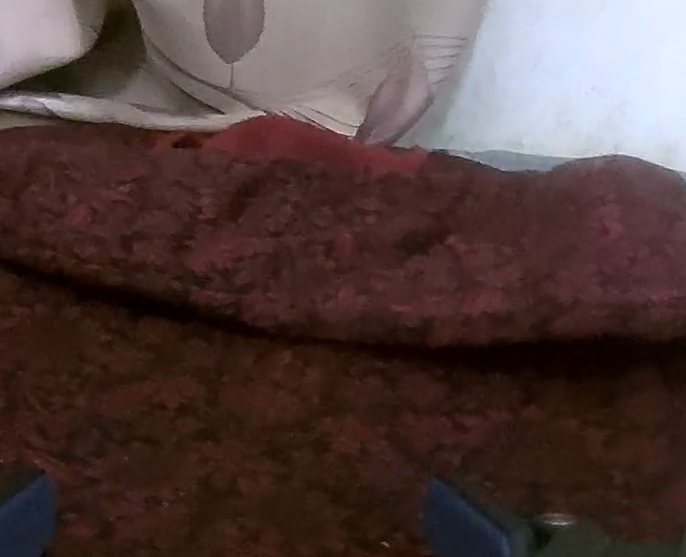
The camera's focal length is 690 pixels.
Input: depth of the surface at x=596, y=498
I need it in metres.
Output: 0.185
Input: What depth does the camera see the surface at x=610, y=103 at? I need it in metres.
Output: 0.474
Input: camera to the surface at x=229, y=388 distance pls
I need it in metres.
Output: 0.218
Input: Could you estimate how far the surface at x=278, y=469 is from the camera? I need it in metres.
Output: 0.189
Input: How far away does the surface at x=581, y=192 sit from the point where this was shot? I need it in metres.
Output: 0.324
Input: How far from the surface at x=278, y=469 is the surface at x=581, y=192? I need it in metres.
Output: 0.211
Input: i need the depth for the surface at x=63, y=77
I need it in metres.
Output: 0.492
